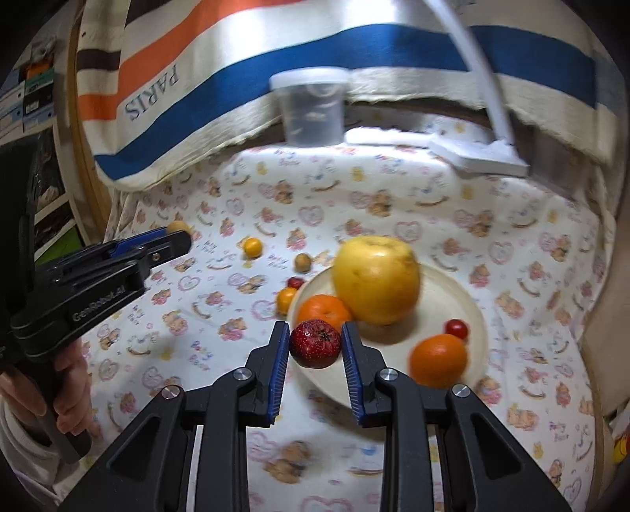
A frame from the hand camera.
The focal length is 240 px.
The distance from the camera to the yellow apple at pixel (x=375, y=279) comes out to nineteen centimetres.
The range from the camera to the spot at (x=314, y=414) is seventeen centimetres.
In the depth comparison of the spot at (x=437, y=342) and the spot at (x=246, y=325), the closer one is the spot at (x=437, y=342).
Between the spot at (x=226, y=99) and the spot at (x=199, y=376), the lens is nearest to the spot at (x=199, y=376).
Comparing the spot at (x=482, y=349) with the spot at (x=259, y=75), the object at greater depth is the spot at (x=259, y=75).
